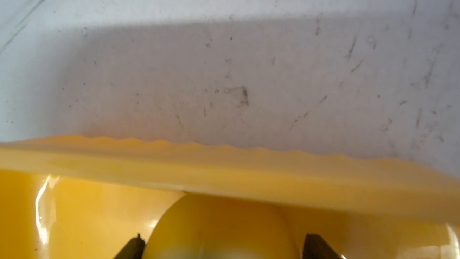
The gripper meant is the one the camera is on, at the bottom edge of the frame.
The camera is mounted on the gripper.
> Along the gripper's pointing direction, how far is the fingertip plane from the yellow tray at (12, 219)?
About 32 millimeters, forward only.
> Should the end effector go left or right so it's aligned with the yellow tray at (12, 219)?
I'm going with left.
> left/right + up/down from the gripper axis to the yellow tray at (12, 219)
Move 121 millimeters to the left and 22 millimeters down.
